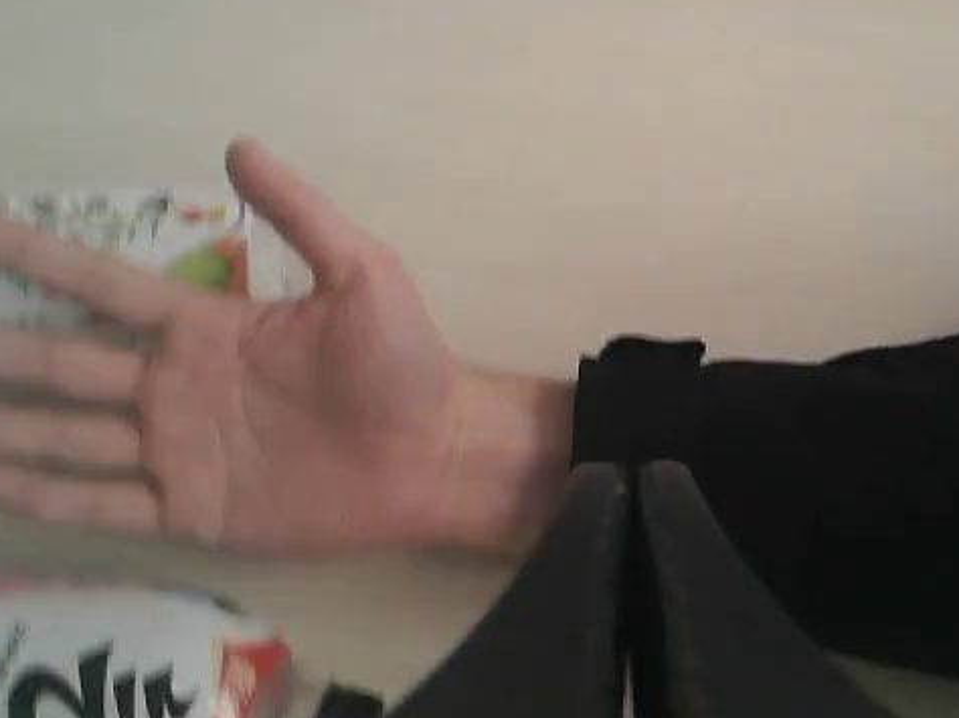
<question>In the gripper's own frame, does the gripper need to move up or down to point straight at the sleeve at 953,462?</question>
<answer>down</answer>
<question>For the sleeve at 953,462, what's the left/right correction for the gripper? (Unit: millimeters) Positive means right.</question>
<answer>109</answer>
